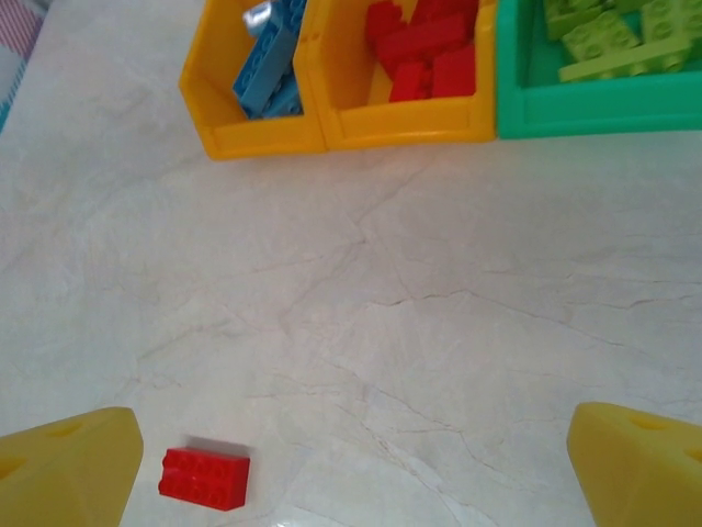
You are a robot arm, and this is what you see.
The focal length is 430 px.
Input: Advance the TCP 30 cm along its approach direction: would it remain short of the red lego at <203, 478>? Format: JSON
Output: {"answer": false}
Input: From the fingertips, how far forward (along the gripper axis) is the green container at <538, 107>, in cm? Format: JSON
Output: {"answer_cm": 19.4}
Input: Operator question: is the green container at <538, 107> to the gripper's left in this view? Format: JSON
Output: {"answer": false}
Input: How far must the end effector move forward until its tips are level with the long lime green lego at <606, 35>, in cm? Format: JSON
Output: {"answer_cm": 23.1}
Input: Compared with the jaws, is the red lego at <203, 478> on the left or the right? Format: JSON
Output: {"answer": "left"}
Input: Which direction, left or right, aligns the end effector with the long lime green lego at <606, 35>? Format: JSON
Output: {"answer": "right"}
